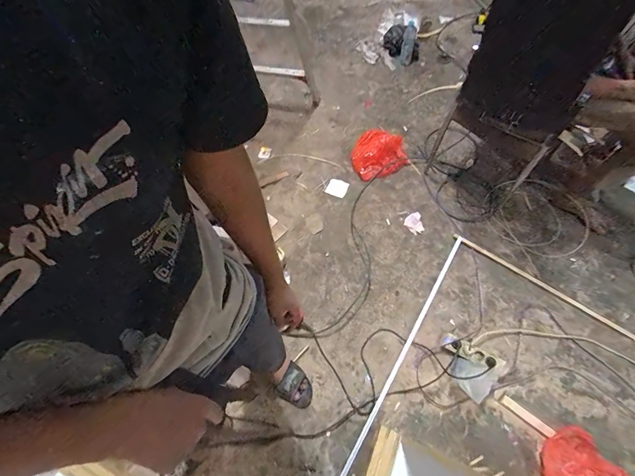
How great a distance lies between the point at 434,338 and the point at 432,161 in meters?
0.82

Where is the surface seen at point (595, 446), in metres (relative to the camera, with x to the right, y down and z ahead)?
(0.903, 0.679, 1.039)

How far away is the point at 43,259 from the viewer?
20.7 cm

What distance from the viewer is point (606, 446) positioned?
103.8 cm

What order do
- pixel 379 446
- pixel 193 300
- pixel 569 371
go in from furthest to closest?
1. pixel 569 371
2. pixel 379 446
3. pixel 193 300

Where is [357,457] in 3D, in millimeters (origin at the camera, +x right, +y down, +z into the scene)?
(133, 733, 1064)

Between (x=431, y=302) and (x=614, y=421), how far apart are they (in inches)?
27.29

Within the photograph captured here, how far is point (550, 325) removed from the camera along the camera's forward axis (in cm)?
122.1

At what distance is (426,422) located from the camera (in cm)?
109.4

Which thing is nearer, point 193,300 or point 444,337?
point 193,300

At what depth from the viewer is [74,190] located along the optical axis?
19.7cm

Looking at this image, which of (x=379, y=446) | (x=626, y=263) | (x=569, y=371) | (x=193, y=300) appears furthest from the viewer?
(x=626, y=263)

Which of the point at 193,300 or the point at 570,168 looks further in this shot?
the point at 570,168

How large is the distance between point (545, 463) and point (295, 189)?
1.39 m

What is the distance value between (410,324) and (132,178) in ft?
3.93

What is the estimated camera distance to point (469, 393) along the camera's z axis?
3.321 ft

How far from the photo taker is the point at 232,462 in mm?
1077

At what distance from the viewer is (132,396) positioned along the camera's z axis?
13.86 inches

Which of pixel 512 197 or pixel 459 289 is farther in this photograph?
pixel 512 197

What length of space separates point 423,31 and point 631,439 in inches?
87.14

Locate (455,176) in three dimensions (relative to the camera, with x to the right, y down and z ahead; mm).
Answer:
(668, -299, 1548)

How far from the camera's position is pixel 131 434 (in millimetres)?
337

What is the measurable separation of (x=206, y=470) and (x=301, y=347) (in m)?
0.50
